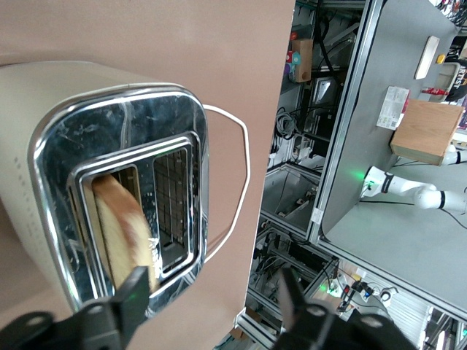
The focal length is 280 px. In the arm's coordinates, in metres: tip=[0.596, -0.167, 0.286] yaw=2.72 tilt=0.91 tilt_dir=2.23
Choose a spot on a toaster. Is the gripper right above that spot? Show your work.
Toaster: pixel (80, 122)
Where the gripper would land: (136, 221)
Offset right in the picture ≈ -0.010 m
Offset up in the picture ≈ 0.074 m
Picture right, in the arm's axes = (cos(yaw), sin(yaw)) = (cos(2.72), sin(2.72)) = (-0.912, 0.409)
Picture up, in the arm's axes = (-sin(yaw), cos(yaw)) = (-0.409, -0.912)
Move = offset right · picture right + offset up · picture up = -0.010 · (-0.912, 0.409) + 0.074 · (-0.409, -0.912) = (-0.021, -0.072) m
Goal = tip + move = (0.596, -0.167) + (-0.021, -0.072) = (0.575, -0.239) m
Distance to move = √((-0.021)² + (-0.072)²) = 0.075 m
Lined up (within 0.02 m)? 0.075 ≥ 0.02, so no
